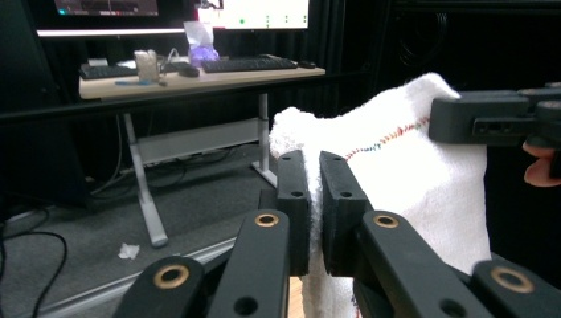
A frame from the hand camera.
When you look at this photo, can you tell me which of the two, the spot at pixel x=484, y=119 or the spot at pixel x=45, y=129, is positioned farther away from the camera that took it? Format: JSON
Answer:
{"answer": "spot at pixel x=45, y=129"}
Measure the spot at pixel x=142, y=211 to the spot at pixel x=319, y=143, straight line. I need it in m. Format: JSON
Answer:
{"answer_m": 1.66}
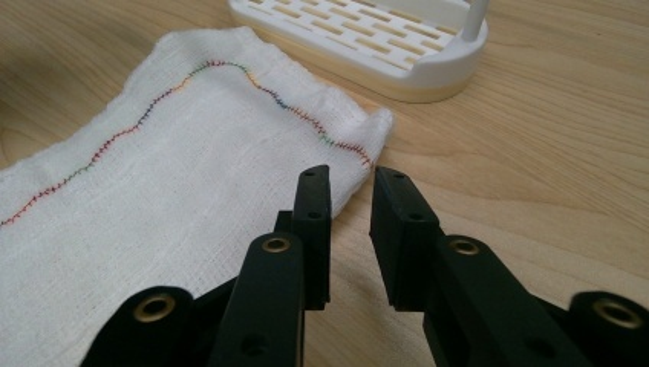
When you look at this photo, can you tell me which of the two, the spot at pixel x=91, y=123 or the spot at pixel x=386, y=297, is positioned farther away from the camera that took it? Format: JSON
Answer:
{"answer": "spot at pixel x=91, y=123"}
Measure the spot at pixel x=386, y=297 to the spot at pixel x=208, y=237, straight line. I need it in m. Format: JSON
Answer:
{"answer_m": 0.07}
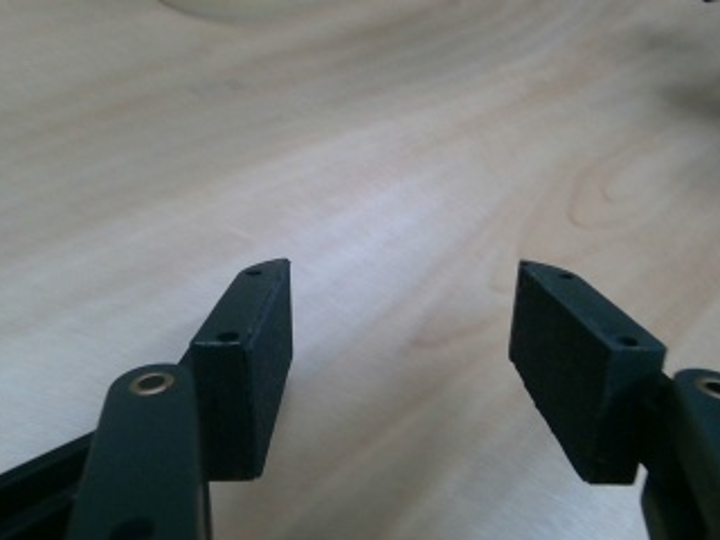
When you look at this photo, can you tell me which of the two, the spot at pixel x=545, y=322 or the spot at pixel x=10, y=136, is positioned farther away from the camera that took it? Format: JSON
Answer:
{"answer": "spot at pixel x=10, y=136"}
Measure the spot at pixel x=109, y=457 to the spot at pixel x=448, y=356, straight line. I need it in m. Format: JSON
Answer:
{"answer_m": 0.09}
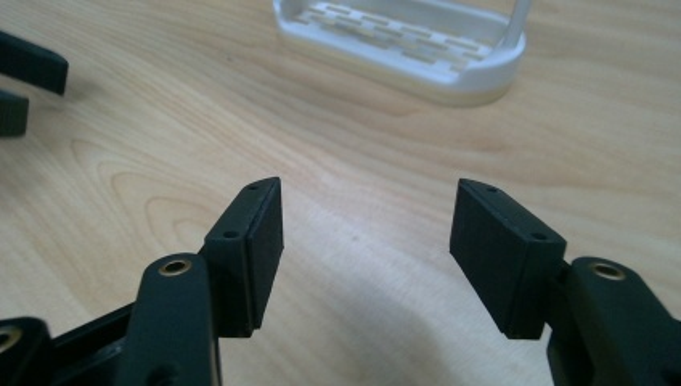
When you look at this photo, can you tell me which of the two, the spot at pixel x=511, y=82 or the spot at pixel x=418, y=195, is positioned farther away from the camera that took it? Format: JSON
Answer:
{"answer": "spot at pixel x=511, y=82"}
Measure the spot at pixel x=495, y=55 to the spot at pixel x=73, y=209, straight line. I need it in m. Format: JSON
Answer:
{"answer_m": 0.22}
